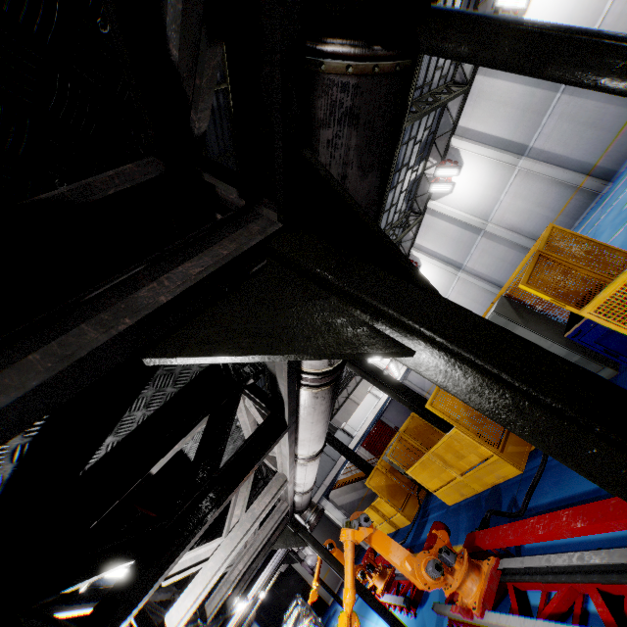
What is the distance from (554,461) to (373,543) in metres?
3.61

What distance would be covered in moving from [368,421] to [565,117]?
20795 millimetres

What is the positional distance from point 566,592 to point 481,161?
65.1 feet

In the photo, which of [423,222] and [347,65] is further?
[423,222]

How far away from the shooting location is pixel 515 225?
1884 centimetres

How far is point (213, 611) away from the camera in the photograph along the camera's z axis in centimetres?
479

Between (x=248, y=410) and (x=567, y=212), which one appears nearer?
(x=248, y=410)

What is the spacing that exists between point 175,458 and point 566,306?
5.02 m

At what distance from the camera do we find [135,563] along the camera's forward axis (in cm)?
204

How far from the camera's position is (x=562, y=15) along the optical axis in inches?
515

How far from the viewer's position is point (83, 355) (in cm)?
76

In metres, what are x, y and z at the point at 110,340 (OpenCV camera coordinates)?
(-0.52, 0.07, 0.79)

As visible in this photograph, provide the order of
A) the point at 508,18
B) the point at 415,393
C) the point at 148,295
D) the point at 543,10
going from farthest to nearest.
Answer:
the point at 543,10 → the point at 415,393 → the point at 508,18 → the point at 148,295

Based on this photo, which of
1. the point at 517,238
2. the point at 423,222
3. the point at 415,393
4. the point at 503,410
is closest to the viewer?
the point at 503,410

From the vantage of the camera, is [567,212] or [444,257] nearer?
[567,212]

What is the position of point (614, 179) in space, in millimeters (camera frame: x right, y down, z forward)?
(14309, -6352, 14891)

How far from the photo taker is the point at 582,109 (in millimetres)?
14312

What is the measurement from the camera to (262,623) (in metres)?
21.3

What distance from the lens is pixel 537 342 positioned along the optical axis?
6059 mm

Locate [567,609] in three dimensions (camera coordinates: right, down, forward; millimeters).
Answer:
(2973, 3466, 3666)

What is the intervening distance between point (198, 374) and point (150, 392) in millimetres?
435

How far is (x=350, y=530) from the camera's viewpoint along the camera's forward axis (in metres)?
4.97

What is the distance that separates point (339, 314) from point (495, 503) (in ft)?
27.0
